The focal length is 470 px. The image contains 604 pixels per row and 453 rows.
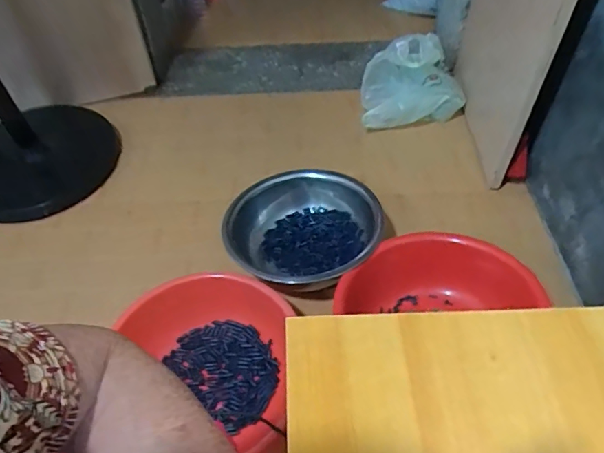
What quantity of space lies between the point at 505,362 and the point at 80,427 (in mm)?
309

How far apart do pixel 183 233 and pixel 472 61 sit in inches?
36.54

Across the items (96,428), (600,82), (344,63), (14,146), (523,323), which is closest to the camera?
(96,428)

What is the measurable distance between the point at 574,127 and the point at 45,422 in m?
1.072

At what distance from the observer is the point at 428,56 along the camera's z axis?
3.860ft

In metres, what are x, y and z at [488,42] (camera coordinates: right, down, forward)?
(0.481, -0.474, 1.223)

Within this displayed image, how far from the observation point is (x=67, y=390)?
0.933 ft

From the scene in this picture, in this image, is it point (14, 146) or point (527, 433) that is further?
point (14, 146)

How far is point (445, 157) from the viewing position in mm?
1236

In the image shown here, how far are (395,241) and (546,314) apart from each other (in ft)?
1.665

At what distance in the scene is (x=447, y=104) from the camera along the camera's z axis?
4.156 ft

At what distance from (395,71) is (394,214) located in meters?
0.418

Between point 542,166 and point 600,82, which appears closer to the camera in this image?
point 600,82

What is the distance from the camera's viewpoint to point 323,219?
1.090 m

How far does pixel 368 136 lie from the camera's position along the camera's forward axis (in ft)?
4.249

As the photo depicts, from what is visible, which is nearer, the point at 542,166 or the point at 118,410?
the point at 118,410

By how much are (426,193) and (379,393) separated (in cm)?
89.8

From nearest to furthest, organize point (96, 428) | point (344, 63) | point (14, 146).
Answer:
point (96, 428) < point (14, 146) < point (344, 63)

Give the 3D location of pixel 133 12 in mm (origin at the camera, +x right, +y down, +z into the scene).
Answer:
(-452, -576, 1276)

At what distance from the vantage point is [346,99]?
1378 mm

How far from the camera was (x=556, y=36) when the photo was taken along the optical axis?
86.7cm

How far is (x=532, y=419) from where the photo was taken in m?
0.349

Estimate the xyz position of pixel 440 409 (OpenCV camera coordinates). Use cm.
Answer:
(10.4, 13.8, 35.6)
